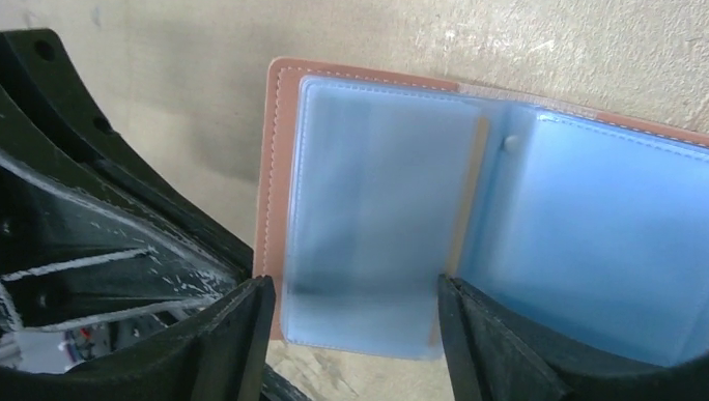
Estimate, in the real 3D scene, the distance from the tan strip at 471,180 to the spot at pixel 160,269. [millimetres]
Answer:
108
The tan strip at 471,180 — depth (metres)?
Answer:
0.129
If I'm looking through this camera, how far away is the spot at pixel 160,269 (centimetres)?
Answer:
15.6
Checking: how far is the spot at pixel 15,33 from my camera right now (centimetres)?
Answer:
15.3
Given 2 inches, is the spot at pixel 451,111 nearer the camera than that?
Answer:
No
